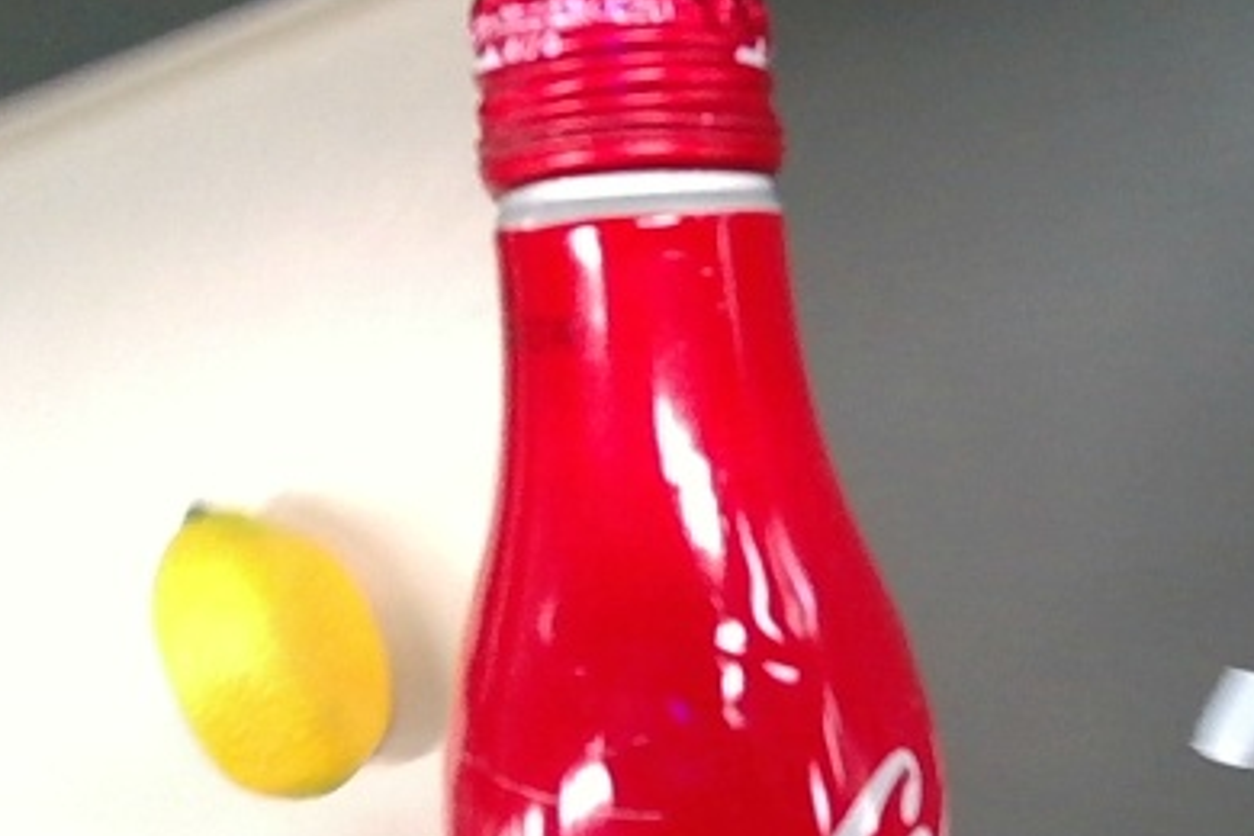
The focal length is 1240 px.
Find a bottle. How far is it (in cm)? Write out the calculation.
Position in the image: (692, 757)
Edge pixels: (467, 643), (900, 630)
Apparent size = √((900 - 467)² + (643 - 630)²) = 433 px
Actual size ≈ 4.0 cm
Distance from the camera = focal length × actual size / apparent size = 1240 × 4.0 / 433 = 11.5 cm
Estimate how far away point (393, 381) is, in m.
0.338
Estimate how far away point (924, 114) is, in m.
0.326
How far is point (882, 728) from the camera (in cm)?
11.1
